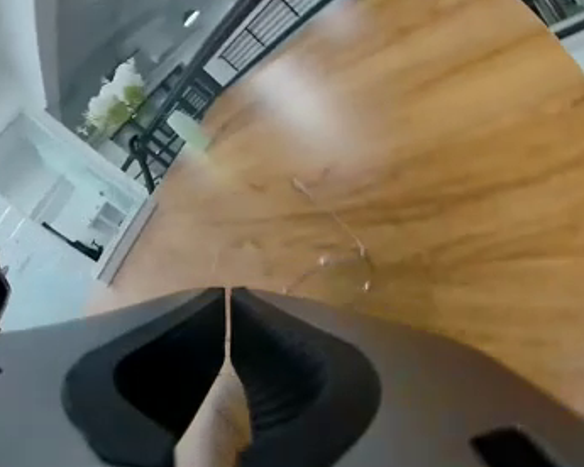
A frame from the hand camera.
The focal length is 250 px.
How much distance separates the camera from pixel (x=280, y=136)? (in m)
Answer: About 0.34 metres
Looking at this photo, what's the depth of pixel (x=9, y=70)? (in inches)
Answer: About 52 inches
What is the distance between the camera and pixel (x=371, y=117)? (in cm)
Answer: About 22 centimetres
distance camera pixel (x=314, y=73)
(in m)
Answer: About 0.37 metres
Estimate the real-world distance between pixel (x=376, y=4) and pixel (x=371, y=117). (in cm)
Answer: About 32 centimetres
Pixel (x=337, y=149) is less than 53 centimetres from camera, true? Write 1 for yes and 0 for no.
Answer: 1
